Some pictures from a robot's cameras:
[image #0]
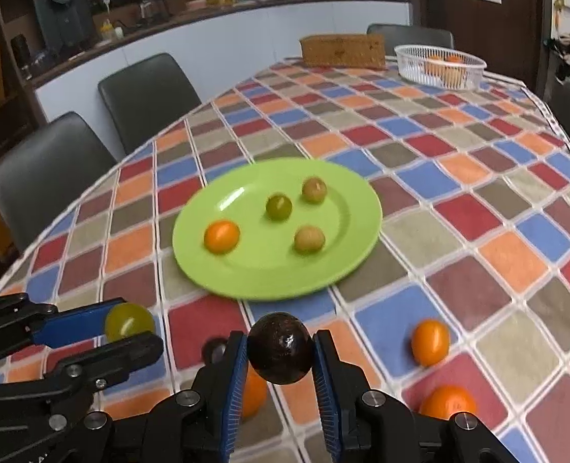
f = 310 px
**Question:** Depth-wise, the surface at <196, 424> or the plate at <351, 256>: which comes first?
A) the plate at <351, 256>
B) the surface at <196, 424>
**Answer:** B

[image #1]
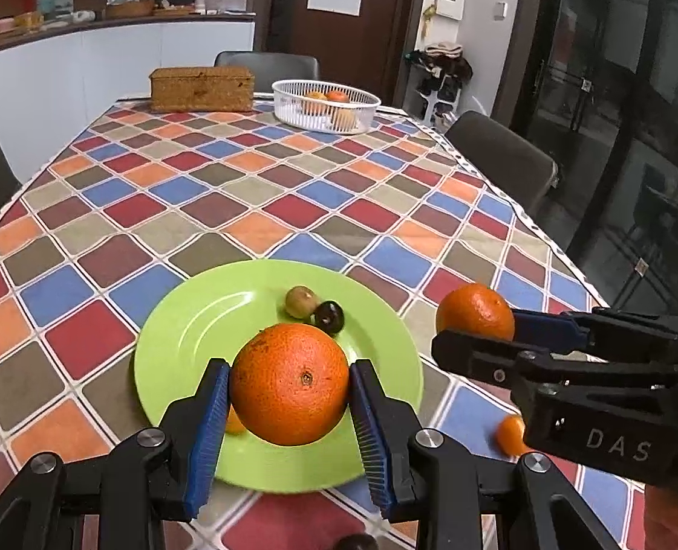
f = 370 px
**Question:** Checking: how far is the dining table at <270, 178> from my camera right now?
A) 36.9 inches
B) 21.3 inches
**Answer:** B

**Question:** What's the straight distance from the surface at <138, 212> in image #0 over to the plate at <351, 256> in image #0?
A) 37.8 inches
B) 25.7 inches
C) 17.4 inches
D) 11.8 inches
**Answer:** D

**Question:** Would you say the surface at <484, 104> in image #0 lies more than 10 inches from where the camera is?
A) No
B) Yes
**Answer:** B

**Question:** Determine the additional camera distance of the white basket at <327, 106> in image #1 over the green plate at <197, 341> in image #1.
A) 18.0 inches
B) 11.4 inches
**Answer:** A

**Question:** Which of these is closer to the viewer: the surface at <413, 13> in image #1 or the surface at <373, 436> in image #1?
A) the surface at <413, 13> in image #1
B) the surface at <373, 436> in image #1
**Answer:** B

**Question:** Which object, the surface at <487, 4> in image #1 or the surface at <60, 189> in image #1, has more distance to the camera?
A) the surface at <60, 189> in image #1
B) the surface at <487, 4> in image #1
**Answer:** B

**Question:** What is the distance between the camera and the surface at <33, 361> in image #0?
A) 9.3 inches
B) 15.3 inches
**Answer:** A

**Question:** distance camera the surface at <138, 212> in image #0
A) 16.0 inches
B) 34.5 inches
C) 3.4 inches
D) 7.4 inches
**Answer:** A

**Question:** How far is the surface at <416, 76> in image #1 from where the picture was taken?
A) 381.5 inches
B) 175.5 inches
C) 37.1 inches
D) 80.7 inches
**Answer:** D

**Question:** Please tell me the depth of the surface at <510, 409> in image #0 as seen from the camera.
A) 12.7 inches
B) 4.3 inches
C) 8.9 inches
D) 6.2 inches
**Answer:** D

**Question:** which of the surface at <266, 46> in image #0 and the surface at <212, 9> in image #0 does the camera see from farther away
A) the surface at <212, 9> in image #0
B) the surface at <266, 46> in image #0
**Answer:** B

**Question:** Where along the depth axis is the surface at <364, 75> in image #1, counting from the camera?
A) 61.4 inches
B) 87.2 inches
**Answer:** B

